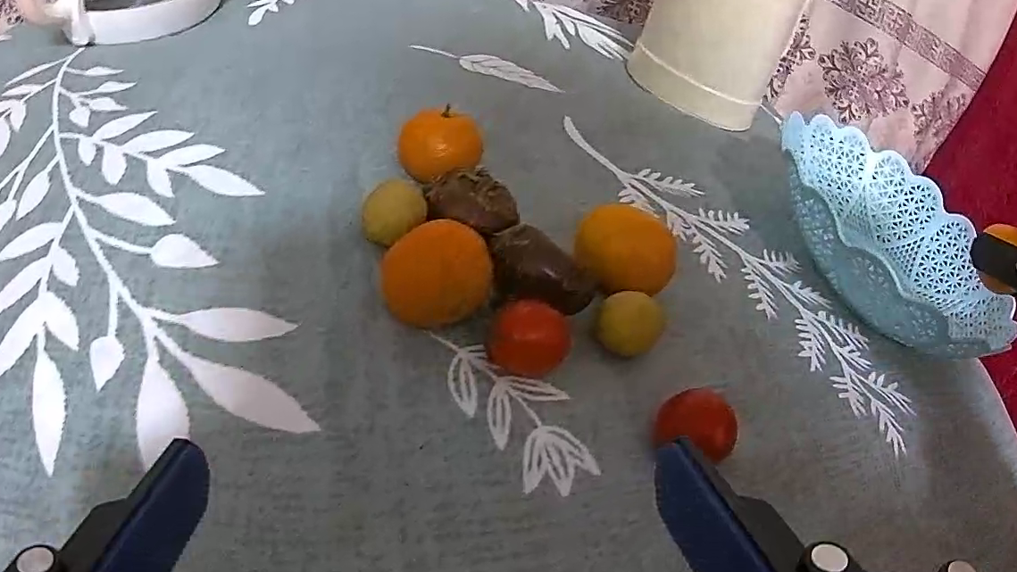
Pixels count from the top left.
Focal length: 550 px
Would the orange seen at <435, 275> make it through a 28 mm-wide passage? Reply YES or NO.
NO

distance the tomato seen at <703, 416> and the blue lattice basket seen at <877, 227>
about 304 mm

